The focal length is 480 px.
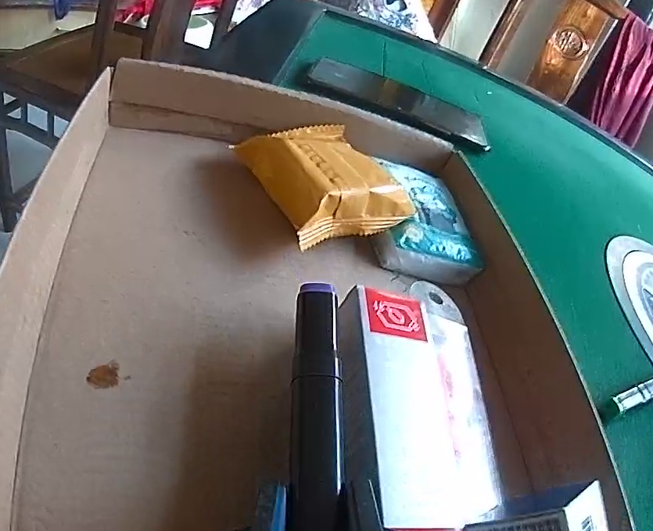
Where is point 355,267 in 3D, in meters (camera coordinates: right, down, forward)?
(0.013, 0.001, 0.215)

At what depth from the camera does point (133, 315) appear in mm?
158

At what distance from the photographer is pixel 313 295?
148mm

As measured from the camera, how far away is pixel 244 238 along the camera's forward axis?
20.2 cm

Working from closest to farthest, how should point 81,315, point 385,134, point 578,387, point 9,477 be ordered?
point 9,477
point 81,315
point 578,387
point 385,134

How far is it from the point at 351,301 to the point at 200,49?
42.64 inches

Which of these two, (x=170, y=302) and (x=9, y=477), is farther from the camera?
(x=170, y=302)

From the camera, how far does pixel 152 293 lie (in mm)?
167

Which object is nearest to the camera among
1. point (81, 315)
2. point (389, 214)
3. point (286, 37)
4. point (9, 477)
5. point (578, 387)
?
point (9, 477)

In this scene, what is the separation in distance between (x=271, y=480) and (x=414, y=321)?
71 mm

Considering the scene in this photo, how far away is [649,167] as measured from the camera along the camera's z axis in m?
0.637

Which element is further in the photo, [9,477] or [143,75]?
[143,75]

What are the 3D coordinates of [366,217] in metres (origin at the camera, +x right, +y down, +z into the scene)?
(0.017, -0.021, 0.209)

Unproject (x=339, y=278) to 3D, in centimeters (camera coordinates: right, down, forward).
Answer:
(0.5, 0.6, 20.6)

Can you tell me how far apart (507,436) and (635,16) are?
1.357m

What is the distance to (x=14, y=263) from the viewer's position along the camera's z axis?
12.3 centimetres

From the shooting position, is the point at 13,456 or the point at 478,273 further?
the point at 478,273

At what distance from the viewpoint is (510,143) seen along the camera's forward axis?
43.9 centimetres

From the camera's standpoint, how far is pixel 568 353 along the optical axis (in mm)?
181

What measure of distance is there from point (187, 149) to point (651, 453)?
0.301 m

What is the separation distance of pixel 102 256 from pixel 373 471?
0.415 ft

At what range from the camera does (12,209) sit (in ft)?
3.533

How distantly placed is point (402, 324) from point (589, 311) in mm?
193
